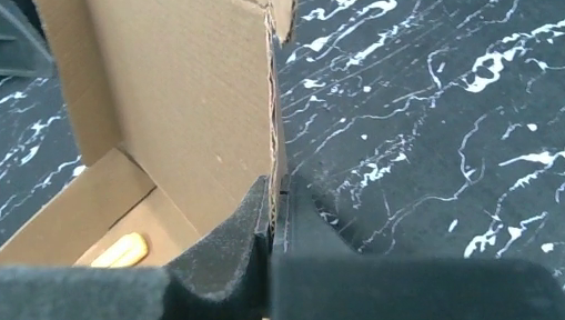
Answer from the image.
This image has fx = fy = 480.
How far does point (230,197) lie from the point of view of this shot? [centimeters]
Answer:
It's roughly 24.0 cm from the lens.
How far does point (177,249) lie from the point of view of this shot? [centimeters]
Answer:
It's roughly 39.8 cm from the lens.
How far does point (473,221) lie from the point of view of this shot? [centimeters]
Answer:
It's roughly 32.8 cm from the lens.
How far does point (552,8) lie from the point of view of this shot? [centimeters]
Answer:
It's roughly 38.4 cm from the lens.
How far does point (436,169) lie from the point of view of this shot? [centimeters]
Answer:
It's roughly 35.5 cm from the lens.
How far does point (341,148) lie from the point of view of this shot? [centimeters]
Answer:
It's roughly 39.7 cm from the lens.
